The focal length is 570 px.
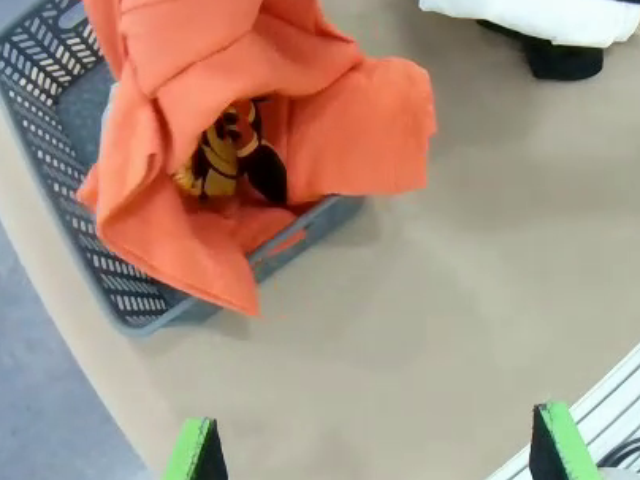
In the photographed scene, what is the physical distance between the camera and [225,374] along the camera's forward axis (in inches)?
19.20

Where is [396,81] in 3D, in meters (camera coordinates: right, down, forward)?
(0.045, -0.094, 0.331)

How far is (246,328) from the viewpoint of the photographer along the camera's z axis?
493 millimetres

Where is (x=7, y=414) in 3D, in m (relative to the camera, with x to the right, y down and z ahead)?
(-0.877, 0.476, 1.383)

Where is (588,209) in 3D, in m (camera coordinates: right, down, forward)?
(0.246, -0.028, 0.488)

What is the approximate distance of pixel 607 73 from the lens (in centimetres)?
50.9

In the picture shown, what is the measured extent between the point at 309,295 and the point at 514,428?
214 millimetres

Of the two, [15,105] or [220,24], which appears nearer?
[220,24]

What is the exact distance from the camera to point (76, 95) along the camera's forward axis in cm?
53.9

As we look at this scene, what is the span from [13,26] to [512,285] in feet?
1.62

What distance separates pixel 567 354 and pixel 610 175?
0.573 feet

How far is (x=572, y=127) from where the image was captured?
50.2cm

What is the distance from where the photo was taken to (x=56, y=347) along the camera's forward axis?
1.41 metres

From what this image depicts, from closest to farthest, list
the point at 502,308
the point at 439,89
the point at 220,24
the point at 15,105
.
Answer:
the point at 220,24, the point at 15,105, the point at 502,308, the point at 439,89

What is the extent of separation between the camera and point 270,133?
1.255 ft

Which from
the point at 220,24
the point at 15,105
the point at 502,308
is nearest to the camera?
the point at 220,24

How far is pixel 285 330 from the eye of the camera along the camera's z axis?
0.49m

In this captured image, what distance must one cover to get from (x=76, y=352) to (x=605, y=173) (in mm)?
526

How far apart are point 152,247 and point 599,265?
0.38 metres

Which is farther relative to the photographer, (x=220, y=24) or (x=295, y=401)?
(x=295, y=401)

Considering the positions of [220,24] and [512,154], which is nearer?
[220,24]

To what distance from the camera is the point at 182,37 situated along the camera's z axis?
9.68 inches

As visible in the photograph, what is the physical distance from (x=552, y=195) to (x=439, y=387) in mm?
201
